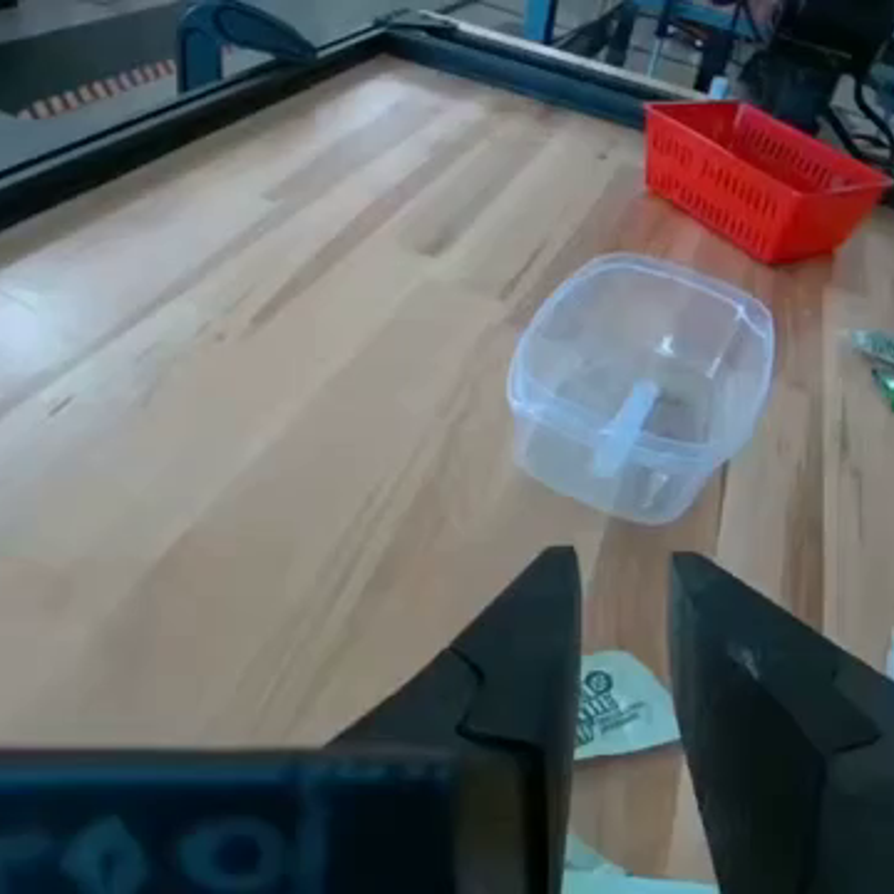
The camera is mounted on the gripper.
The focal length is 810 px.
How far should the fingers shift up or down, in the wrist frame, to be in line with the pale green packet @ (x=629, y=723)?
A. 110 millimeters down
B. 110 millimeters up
A
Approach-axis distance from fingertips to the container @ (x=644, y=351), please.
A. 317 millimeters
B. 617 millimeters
A
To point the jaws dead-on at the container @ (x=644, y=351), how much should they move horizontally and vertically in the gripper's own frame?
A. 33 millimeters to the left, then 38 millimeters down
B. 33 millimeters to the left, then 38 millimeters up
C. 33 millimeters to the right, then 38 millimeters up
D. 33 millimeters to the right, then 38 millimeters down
D
